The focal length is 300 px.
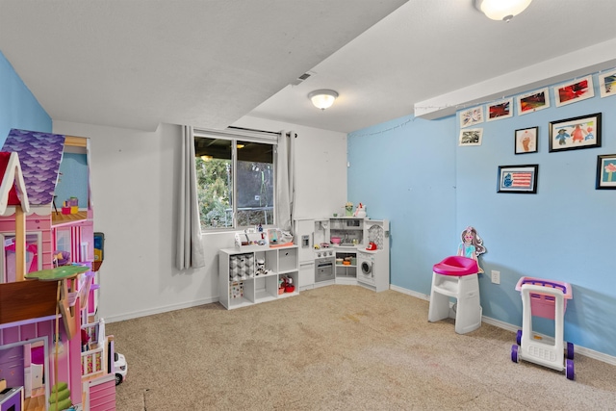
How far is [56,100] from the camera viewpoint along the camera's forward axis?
228 centimetres

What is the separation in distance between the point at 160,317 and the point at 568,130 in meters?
4.36

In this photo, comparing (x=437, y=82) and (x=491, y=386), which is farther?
(x=437, y=82)

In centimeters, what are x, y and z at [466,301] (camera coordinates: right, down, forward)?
(154, 94, 293)

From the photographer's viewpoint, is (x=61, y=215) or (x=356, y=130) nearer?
(x=61, y=215)

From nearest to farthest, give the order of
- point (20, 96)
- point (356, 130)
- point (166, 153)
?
point (20, 96)
point (166, 153)
point (356, 130)

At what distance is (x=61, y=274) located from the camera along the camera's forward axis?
0.88 m

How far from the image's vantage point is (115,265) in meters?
3.23

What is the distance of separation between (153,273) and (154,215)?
0.67 metres

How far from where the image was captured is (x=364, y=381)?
6.97ft

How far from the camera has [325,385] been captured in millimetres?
2084

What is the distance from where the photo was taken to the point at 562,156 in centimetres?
264

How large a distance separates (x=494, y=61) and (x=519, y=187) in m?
1.20

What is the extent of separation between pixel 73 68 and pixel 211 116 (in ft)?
3.62

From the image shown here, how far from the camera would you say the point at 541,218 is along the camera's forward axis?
9.07ft

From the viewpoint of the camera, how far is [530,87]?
2.74 metres

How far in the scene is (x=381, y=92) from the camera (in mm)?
3250

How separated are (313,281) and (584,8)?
384cm

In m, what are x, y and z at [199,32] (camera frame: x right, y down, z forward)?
(-0.49, -0.78, 1.36)

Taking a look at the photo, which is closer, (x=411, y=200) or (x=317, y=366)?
(x=317, y=366)

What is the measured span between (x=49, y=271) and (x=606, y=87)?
3.65 metres

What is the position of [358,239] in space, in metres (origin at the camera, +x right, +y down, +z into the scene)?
(0.81, 0.54, 4.85)

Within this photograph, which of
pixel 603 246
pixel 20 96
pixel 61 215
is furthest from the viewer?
pixel 603 246
